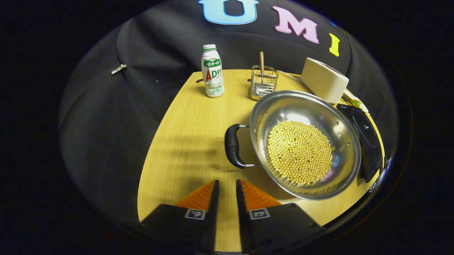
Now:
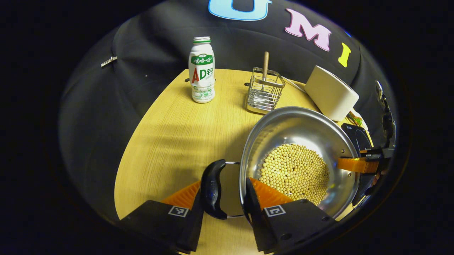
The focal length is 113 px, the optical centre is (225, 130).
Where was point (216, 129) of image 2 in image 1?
[230, 115]
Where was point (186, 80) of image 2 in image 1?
[197, 81]
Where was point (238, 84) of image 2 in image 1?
[242, 80]
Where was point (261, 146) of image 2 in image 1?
[264, 122]
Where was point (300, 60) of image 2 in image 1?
[295, 54]
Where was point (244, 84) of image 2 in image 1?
[247, 80]
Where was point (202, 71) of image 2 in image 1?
[213, 71]
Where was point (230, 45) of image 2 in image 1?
[230, 48]
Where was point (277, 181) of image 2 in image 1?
[282, 148]
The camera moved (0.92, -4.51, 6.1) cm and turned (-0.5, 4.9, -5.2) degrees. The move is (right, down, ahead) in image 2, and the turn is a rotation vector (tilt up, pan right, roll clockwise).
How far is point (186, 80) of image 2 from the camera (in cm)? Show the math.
Same point in image 1: (197, 81)
Lens distortion: too large to triangulate
Depth by eye ≈ 36.3 cm
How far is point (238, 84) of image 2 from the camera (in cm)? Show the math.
Same point in image 1: (242, 80)
Lens distortion: too large to triangulate
Depth by eye ≈ 37.2 cm
